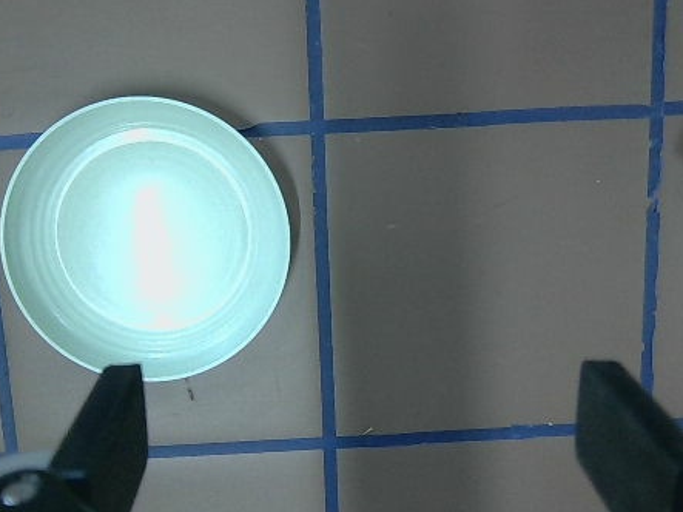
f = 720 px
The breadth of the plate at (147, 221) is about 19.4 cm.
